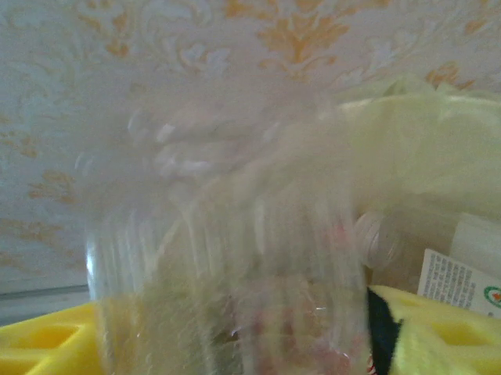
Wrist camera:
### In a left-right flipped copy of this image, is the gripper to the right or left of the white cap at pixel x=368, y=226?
right

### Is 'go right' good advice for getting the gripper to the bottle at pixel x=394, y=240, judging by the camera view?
yes

